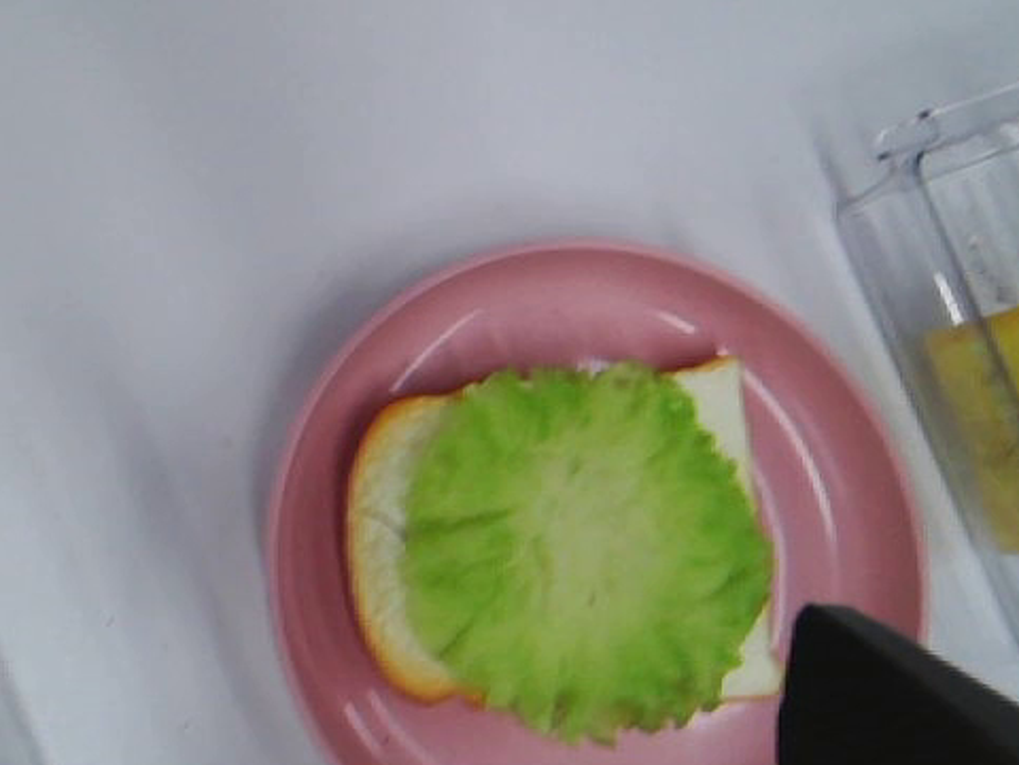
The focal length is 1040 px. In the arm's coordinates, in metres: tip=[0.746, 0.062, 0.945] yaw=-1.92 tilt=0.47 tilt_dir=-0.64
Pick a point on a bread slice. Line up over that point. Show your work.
Bread slice: pixel (402, 430)
Going straight down, the gripper lands at: (259, 569)
Error right in the image ≈ 0.042 m
Error up in the image ≈ 0.042 m
Image right, in the arm's axes = (cos(yaw), sin(yaw)) = (cos(-1.92), sin(-1.92)) = (-0.342, -0.940)
Image up, in the arm's axes = (-sin(yaw), cos(yaw)) = (0.940, -0.342)
Move = error right · image right + error up · image up = 0.042 · (-0.342, -0.940) + 0.042 · (0.940, -0.342) = (0.025, -0.054) m
Goal = tip + move = (0.746, 0.062) + (0.025, -0.054) = (0.771, 0.008) m
Distance to move = √(0.025² + (-0.054)²) = 0.060 m
Already lined up (within 0.02 m)? 0.060 ≥ 0.02, so no
